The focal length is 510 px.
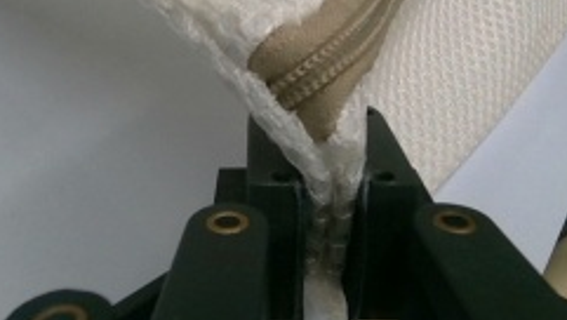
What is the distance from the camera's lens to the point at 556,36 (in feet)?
0.593

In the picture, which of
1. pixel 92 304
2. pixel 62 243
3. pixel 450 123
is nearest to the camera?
pixel 92 304

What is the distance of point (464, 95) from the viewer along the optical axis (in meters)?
0.141

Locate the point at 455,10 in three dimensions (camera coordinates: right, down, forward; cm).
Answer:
(5.1, -4.4, 15.0)

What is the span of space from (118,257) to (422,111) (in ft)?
0.261

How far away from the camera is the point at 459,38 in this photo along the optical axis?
14.7 centimetres

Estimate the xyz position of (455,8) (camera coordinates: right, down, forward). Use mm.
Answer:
(51, -45, 151)

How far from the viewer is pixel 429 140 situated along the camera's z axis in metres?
0.128

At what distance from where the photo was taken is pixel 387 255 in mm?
76

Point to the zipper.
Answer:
[372,22]

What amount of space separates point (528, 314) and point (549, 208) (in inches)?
4.37

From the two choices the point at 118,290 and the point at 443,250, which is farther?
the point at 118,290

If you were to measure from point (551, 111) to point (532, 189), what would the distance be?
0.107 feet

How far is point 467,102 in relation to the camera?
0.141 m

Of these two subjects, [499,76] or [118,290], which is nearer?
[118,290]

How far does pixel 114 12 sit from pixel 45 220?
0.049 metres

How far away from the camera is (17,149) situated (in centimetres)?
10.6

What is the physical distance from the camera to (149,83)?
11.1cm
